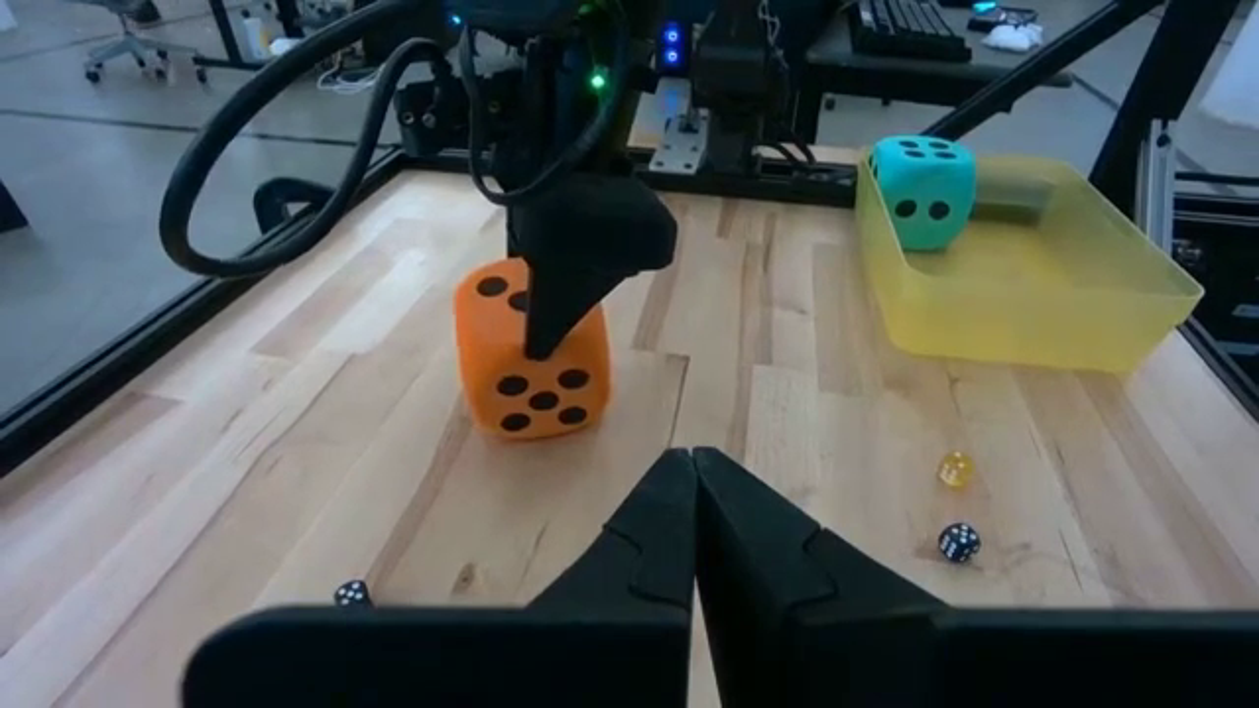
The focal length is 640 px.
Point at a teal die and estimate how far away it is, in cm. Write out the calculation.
Location: (925, 166)
Opposite edges: (923, 136), (923, 248)
Apparent size = 248 - 136 = 112 px
Real size ~ 9.7 cm
Depth = focal length * real size / apparent size = 640 * 9.7 / 112 = 55.4 cm
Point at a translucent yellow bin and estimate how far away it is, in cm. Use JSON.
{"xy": [1051, 292], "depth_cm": 40.5}
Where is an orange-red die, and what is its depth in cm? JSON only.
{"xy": [536, 400], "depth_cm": 35.6}
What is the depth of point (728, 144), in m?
0.65
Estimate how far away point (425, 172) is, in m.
0.71
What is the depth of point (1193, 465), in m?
0.37
